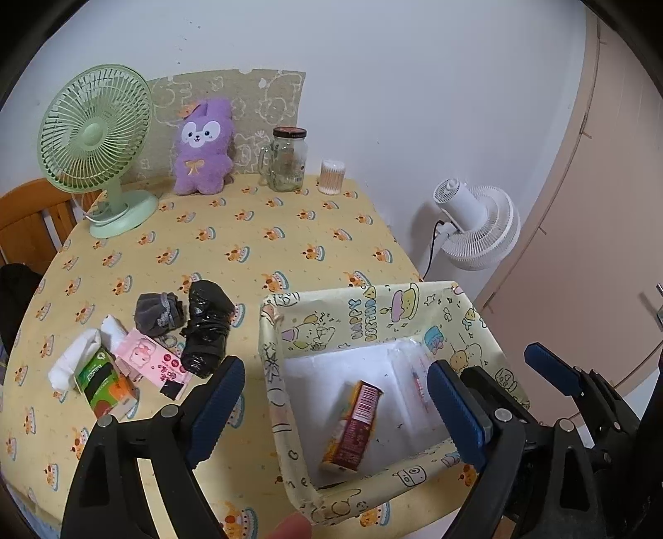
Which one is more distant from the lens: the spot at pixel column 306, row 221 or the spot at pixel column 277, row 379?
the spot at pixel column 306, row 221
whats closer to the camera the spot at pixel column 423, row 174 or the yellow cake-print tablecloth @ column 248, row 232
the yellow cake-print tablecloth @ column 248, row 232
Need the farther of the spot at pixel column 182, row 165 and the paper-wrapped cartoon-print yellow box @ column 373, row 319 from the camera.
the spot at pixel column 182, row 165
